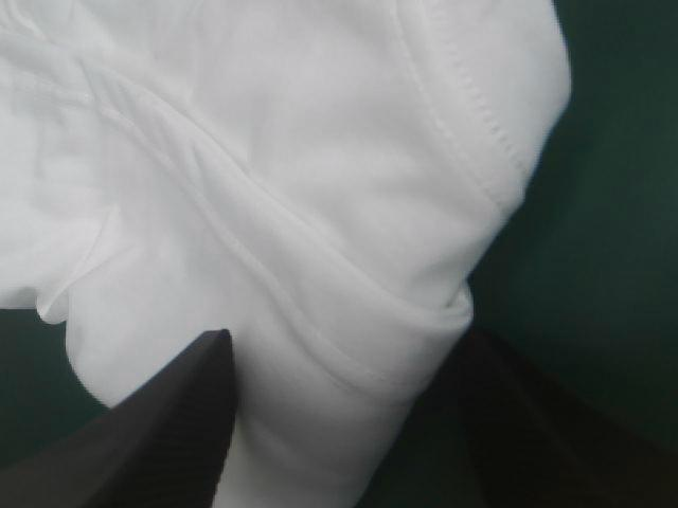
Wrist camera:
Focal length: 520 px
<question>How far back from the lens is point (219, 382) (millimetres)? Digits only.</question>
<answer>108</answer>
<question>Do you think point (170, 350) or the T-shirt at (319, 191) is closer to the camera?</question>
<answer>T-shirt at (319, 191)</answer>
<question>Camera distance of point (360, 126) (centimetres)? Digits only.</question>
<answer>10.9</answer>
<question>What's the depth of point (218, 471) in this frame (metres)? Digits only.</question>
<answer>0.109</answer>
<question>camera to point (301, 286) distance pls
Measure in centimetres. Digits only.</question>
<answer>11.1</answer>
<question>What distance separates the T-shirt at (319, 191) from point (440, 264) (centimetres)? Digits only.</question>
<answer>3.1</answer>
